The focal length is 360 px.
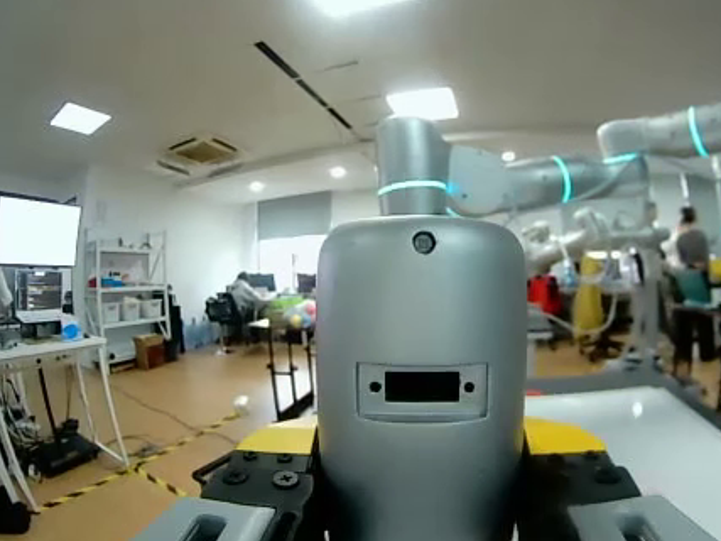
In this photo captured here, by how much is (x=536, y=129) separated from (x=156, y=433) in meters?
4.578

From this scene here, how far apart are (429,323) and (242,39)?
2.646m

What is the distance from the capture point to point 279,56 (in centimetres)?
227.0

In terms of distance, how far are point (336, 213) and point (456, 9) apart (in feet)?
13.065

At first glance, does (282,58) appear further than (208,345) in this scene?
No

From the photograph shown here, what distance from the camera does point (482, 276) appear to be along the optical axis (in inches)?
2.77

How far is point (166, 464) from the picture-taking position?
5.394 feet

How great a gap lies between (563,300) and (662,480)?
13.460 feet

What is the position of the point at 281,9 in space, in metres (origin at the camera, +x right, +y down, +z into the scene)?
(-0.572, -1.576, 1.740)

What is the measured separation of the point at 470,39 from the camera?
206.3cm

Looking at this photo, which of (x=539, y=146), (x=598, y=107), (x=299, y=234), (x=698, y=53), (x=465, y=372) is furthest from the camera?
(x=299, y=234)

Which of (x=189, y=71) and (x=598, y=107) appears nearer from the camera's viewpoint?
(x=189, y=71)

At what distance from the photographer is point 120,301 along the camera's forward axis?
377.6cm

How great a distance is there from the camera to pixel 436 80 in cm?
267.6

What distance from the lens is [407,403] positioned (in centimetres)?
6.9

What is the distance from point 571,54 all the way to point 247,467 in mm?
3033

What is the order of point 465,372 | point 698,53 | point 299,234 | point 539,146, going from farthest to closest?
point 299,234, point 539,146, point 698,53, point 465,372

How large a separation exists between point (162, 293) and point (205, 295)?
803mm

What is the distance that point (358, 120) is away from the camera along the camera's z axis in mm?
3501

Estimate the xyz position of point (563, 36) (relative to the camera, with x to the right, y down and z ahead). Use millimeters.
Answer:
(1343, -1682, 1826)

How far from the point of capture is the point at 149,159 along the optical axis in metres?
3.899

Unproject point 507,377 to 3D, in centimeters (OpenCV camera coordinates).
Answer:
(3.1, 2.3, 6.9)

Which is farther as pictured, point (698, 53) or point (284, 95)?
point (284, 95)
